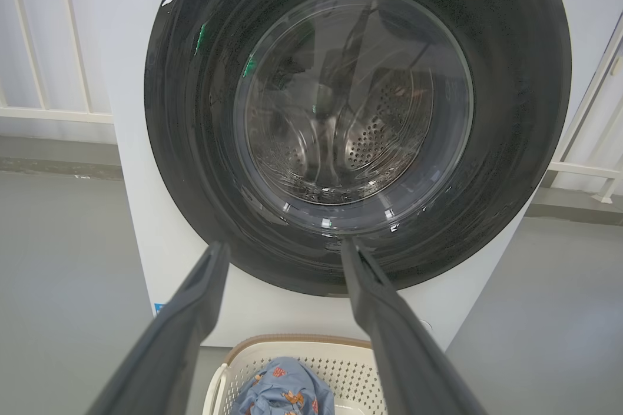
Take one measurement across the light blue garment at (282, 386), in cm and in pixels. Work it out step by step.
True span ≈ 12.6 cm
Edge pixels: (244, 386), (327, 386)
Apparent span = 327 - 244 = 83 px
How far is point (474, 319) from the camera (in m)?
0.677
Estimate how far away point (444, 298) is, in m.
0.493
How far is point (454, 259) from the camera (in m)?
0.393
